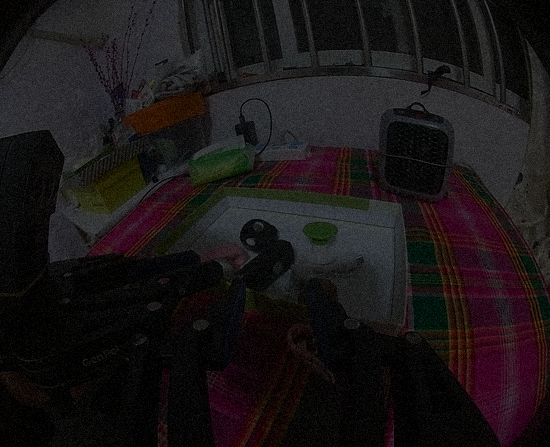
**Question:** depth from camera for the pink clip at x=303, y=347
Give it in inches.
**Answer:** 5.1 inches

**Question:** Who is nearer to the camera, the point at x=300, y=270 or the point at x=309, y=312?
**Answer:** The point at x=309, y=312

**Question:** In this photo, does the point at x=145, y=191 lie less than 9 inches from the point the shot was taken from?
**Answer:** No

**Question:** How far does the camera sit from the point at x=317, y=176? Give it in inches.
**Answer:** 14.4 inches

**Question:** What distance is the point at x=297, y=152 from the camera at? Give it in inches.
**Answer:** 17.3 inches

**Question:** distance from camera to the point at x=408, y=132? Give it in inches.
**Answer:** 8.7 inches

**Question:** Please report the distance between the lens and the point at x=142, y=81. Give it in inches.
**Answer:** 16.5 inches

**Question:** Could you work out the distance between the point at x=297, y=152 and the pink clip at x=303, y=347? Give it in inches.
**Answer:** 15.8 inches

